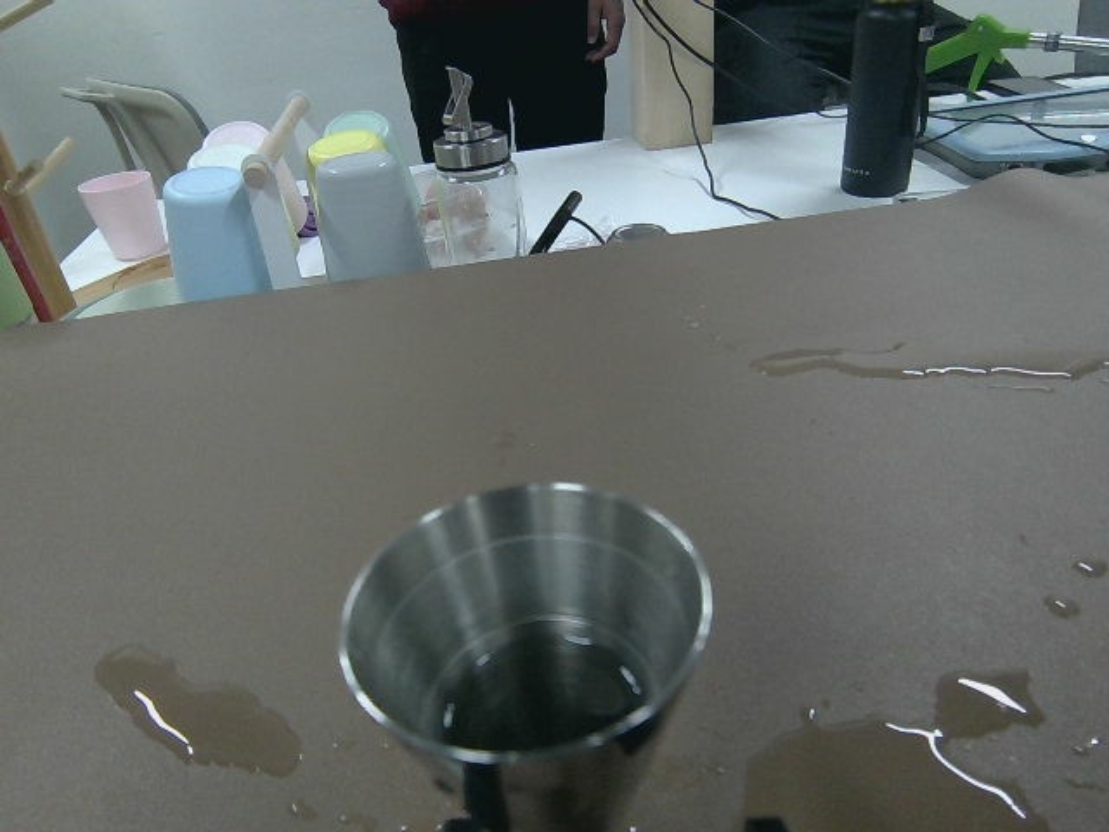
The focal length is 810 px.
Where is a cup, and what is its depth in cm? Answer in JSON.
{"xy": [525, 633], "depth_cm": 13.2}
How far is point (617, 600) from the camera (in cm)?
12.6
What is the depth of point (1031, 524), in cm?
27.4
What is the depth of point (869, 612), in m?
0.248
